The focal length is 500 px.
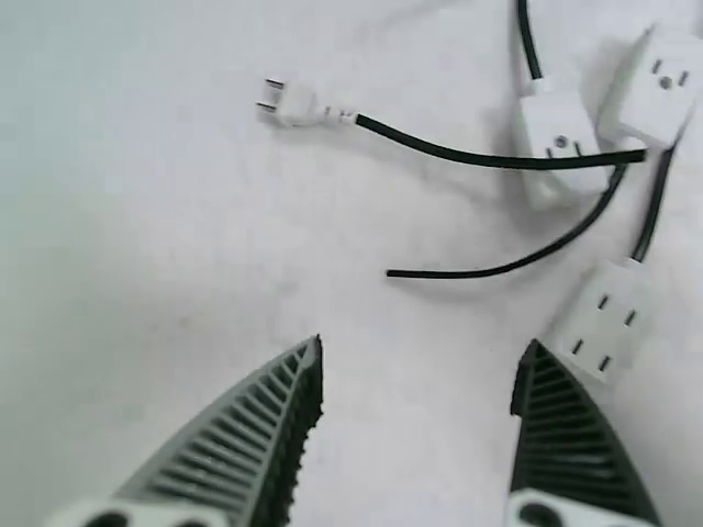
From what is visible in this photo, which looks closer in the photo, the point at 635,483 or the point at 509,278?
the point at 635,483

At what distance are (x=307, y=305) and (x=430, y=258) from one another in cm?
5.8

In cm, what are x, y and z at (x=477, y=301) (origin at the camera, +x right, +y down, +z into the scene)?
(5.9, 1.9, 21.6)

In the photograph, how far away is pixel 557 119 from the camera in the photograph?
0.668 ft

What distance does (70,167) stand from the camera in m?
0.234

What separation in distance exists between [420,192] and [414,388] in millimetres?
86

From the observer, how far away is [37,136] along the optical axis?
236 millimetres

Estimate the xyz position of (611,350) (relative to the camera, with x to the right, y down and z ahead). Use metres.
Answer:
(0.114, 0.039, 0.211)

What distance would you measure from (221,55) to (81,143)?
77 mm

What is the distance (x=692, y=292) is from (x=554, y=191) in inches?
2.83

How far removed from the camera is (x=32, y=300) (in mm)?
240

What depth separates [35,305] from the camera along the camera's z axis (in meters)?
0.240

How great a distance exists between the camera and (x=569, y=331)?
0.698 feet

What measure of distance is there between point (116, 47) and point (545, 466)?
0.783 ft

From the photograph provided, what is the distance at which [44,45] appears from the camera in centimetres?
23.4

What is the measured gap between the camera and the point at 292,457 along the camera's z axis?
10.1 cm

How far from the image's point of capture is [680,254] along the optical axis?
20.9 cm

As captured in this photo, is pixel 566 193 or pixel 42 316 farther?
pixel 42 316

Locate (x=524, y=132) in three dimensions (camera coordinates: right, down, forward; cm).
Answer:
(7.6, -5.1, 20.6)

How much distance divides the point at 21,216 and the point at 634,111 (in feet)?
0.911

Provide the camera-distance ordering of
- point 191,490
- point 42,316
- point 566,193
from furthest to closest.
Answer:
point 42,316 > point 566,193 > point 191,490

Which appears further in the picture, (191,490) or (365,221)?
(365,221)

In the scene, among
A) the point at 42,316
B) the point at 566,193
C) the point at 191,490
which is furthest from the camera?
the point at 42,316
